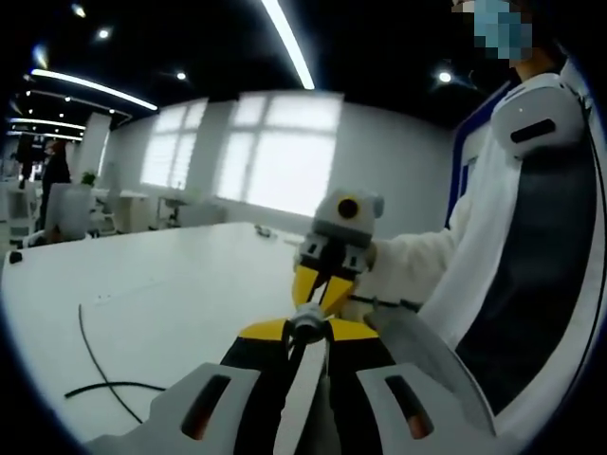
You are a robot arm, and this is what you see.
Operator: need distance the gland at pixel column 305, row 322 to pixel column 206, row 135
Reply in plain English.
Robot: It comes to 11.1 ft.
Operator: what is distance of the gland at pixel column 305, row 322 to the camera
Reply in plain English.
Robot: Maybe 0.3 ft.
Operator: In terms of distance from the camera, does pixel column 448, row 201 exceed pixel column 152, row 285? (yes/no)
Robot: Yes.
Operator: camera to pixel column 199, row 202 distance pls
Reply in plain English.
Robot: Roughly 9.0 ft.
